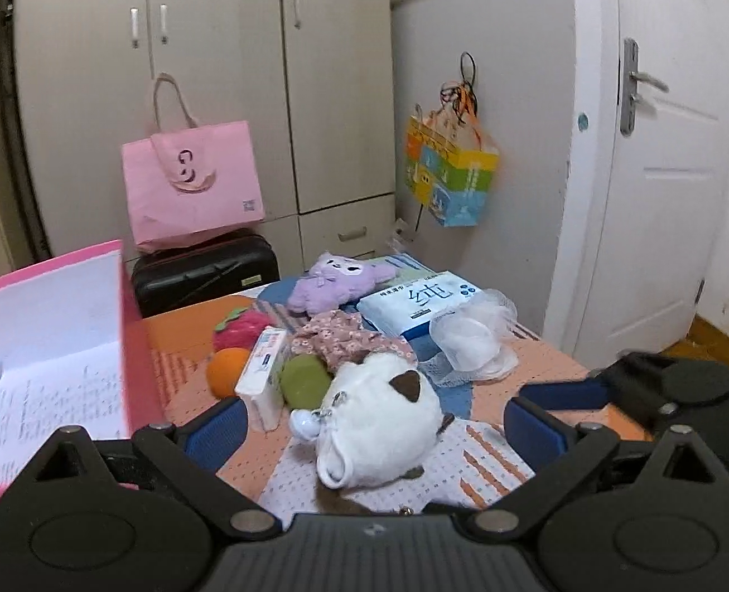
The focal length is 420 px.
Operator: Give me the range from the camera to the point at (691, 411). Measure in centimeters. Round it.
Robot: 13
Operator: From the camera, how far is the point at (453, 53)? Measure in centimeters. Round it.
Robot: 91
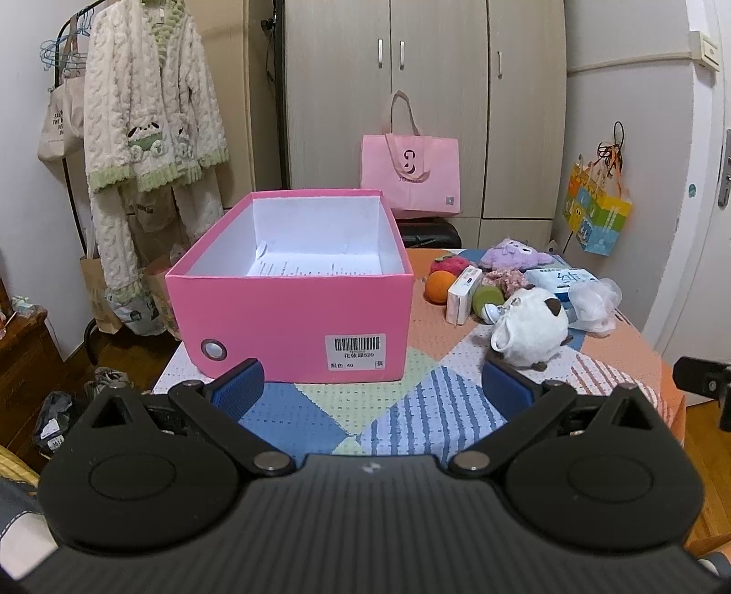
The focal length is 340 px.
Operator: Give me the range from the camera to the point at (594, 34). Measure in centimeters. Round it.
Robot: 76
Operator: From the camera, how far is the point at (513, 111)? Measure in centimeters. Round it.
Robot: 104
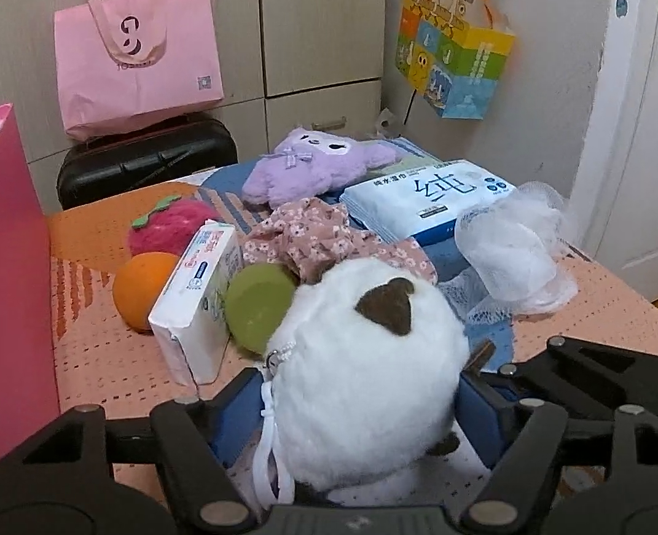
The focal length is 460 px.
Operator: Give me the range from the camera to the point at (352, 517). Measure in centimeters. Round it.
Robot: 6
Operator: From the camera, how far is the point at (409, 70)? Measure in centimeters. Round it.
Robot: 91
